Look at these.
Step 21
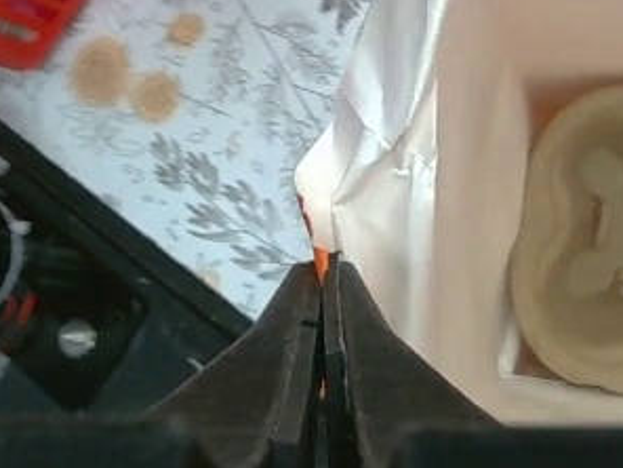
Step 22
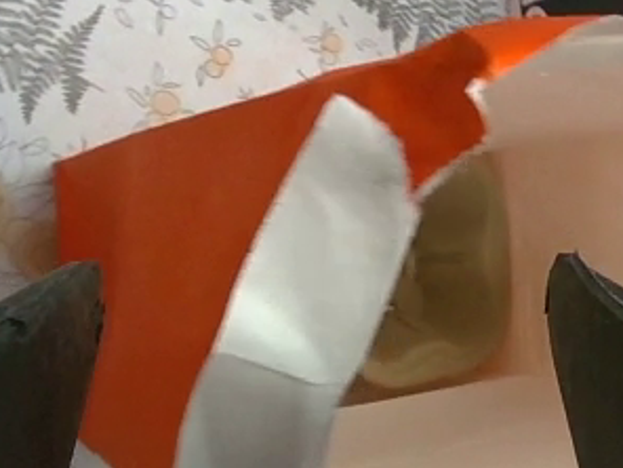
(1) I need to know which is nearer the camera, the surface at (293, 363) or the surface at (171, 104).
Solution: The surface at (293, 363).
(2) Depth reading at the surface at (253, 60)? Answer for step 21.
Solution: Approx. 16.5 inches.
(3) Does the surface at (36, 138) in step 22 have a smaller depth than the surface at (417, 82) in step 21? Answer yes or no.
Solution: No.
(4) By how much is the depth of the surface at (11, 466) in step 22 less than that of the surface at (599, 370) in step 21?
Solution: 6.3 inches.
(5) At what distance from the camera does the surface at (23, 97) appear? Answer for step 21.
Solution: Approx. 18.5 inches.
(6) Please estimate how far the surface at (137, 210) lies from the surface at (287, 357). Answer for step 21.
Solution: Approx. 13.6 inches.
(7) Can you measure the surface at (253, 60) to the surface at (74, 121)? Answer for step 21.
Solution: Approx. 4.3 inches.
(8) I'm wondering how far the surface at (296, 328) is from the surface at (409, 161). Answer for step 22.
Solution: Approx. 1.2 inches.
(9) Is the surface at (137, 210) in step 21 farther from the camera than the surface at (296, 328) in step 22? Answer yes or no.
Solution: Yes.
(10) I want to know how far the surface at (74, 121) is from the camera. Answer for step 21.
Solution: Approx. 17.9 inches.
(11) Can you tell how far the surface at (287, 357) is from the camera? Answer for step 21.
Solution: Approx. 3.9 inches.
